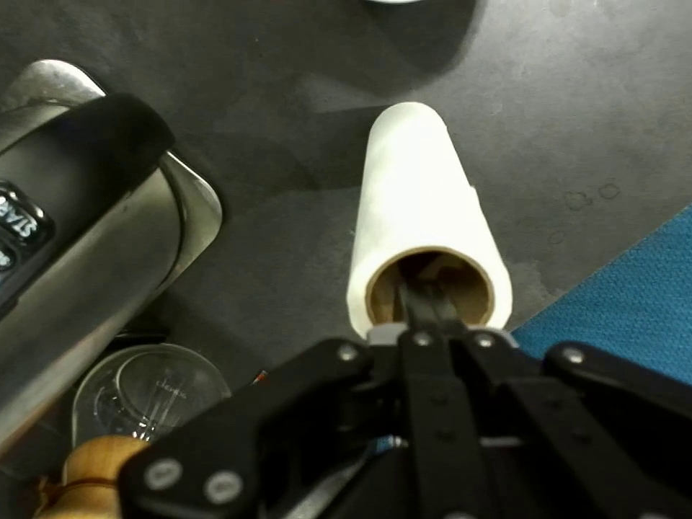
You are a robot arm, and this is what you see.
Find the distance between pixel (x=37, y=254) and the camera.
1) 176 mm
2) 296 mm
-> 1
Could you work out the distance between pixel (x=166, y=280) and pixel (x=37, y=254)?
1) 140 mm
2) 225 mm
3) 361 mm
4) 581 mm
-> 2
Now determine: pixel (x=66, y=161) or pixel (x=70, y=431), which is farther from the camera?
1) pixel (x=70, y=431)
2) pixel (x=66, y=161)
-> 1
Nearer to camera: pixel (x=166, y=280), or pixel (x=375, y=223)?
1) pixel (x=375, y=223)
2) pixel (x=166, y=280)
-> 1
